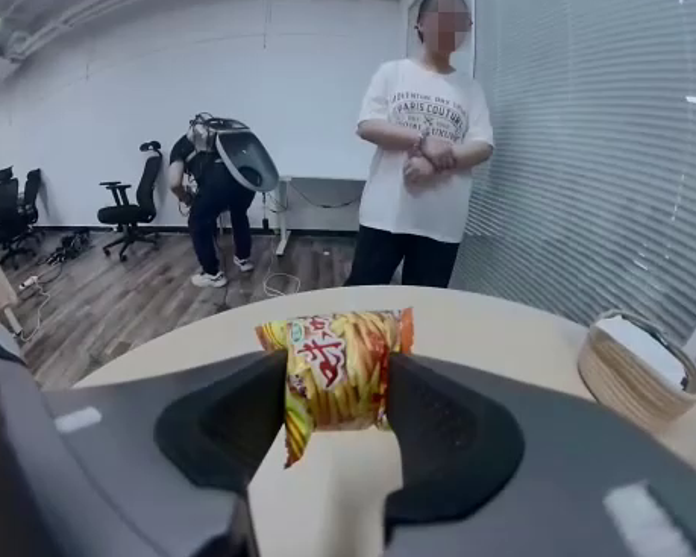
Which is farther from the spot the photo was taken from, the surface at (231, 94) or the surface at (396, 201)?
I'd go with the surface at (231, 94).

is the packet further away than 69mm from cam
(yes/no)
yes

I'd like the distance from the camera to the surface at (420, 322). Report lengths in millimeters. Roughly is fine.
It's 375mm away.

